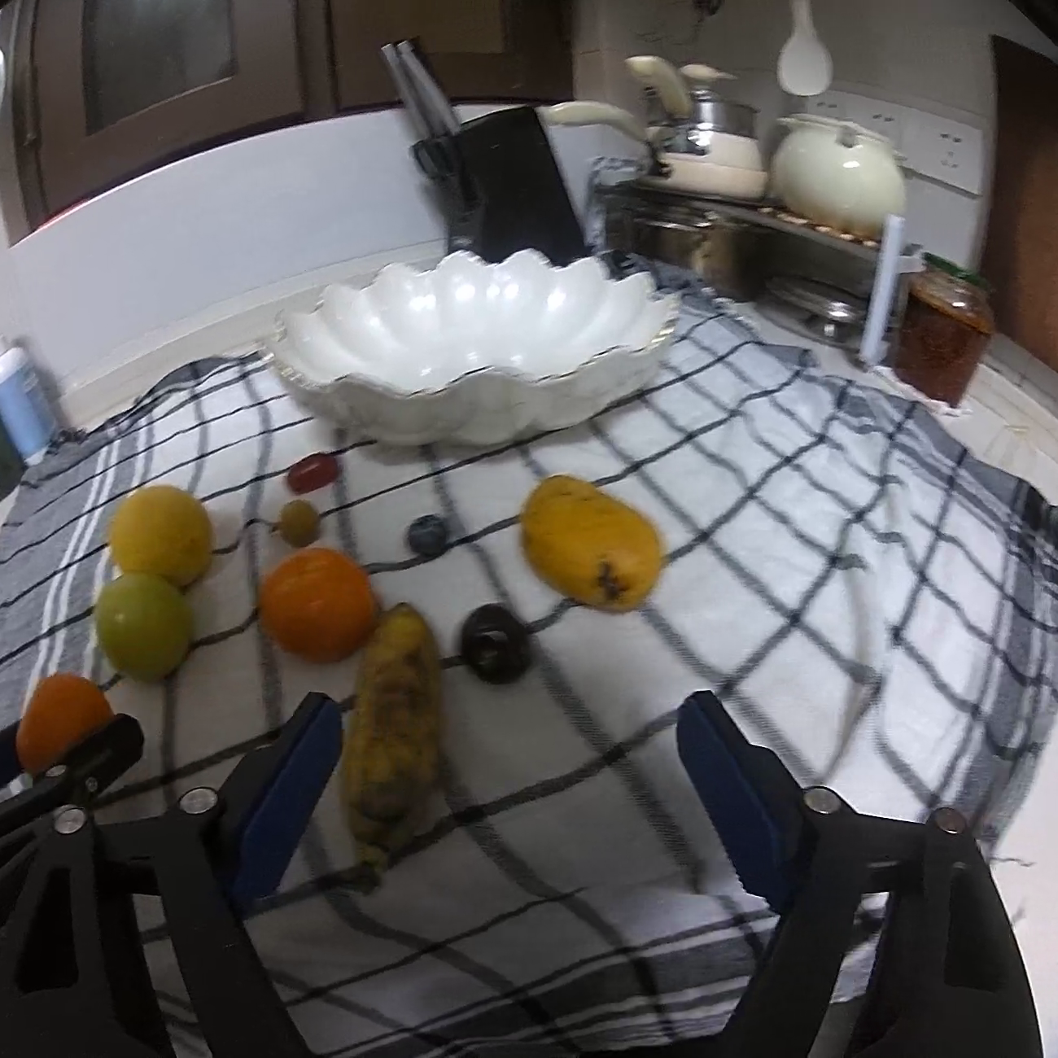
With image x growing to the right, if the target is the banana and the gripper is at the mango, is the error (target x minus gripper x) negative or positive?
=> negative
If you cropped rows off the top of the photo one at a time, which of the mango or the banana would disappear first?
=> the mango
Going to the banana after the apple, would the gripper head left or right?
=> right
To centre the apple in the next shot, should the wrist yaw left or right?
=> left
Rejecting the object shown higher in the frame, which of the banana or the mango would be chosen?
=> the banana
